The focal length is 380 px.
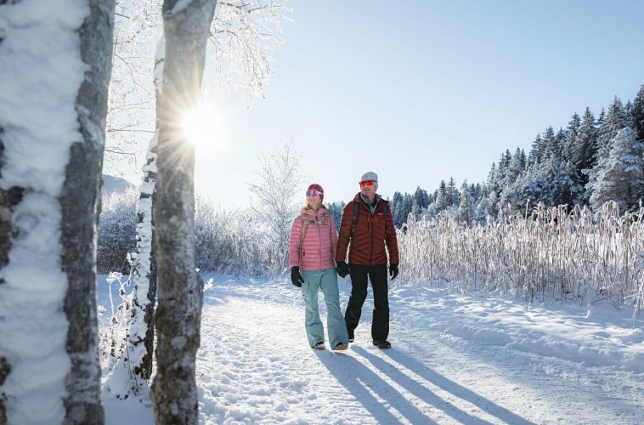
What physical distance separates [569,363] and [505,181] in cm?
6050

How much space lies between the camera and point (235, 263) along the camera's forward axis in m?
13.4

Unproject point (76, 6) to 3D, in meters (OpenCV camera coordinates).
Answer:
(-0.79, -0.66, 1.21)

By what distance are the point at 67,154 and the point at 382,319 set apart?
396cm

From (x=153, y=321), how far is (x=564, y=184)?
45069 mm

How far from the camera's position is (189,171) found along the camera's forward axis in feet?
5.14

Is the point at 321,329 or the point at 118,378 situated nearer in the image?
the point at 118,378

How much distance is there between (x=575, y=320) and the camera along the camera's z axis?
474 centimetres

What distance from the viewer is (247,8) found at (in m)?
4.20

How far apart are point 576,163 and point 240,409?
49.9m

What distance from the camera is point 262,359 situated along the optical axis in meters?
3.99

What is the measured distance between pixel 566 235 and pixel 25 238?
6763 mm

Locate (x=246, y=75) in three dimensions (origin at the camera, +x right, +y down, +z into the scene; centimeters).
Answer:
(-97, -178, 486)

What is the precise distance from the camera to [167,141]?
60.4 inches

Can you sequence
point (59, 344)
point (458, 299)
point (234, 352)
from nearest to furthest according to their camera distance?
point (59, 344) → point (234, 352) → point (458, 299)

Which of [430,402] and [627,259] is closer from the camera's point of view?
[430,402]

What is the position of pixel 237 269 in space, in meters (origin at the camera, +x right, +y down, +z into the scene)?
(-2.96, 1.98, 13.14)

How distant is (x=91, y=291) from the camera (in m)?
1.25

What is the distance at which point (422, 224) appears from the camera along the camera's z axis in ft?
29.8

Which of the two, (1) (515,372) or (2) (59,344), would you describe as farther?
(1) (515,372)

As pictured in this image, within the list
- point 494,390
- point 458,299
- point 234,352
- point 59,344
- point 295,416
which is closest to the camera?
point 59,344

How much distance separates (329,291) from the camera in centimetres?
469

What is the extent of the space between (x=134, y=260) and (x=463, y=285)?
20.2 ft
